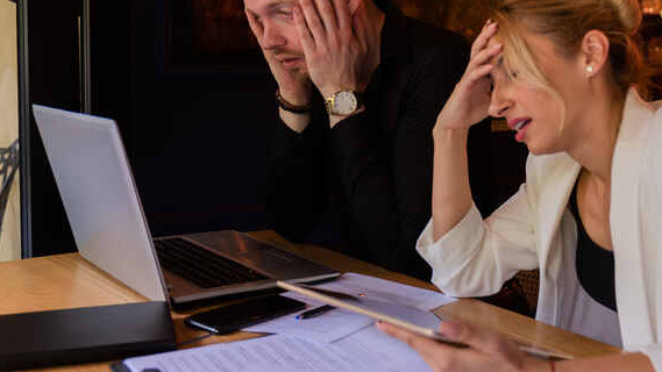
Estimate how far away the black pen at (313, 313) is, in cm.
127.4
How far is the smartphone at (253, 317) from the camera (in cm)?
124.8
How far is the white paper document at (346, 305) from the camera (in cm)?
128.1
